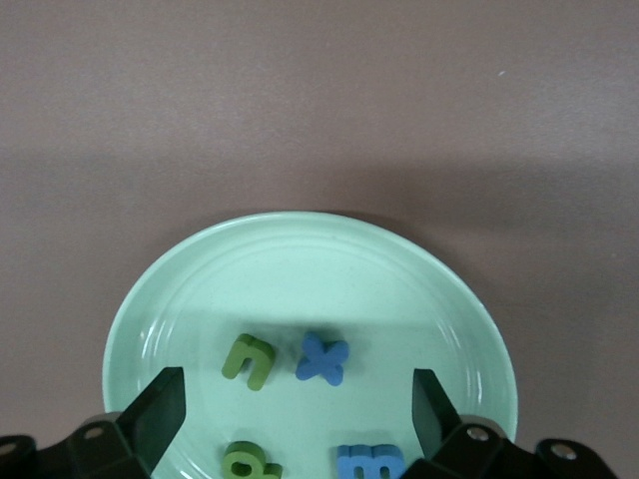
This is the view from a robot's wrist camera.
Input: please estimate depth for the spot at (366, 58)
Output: The spot at (366, 58) sits about 0.172 metres away.
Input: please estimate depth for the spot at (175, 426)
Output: The spot at (175, 426) sits about 0.142 metres away.
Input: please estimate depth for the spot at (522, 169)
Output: The spot at (522, 169) sits about 0.177 metres away.
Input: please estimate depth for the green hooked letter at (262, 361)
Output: The green hooked letter at (262, 361) sits about 0.198 metres away.
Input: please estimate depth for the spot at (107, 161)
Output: The spot at (107, 161) sits about 0.192 metres away.
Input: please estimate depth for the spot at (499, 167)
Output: The spot at (499, 167) sits about 0.178 metres away.
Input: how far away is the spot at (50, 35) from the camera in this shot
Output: Its depth is about 0.180 metres.
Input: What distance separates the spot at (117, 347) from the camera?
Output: Around 0.189 metres.
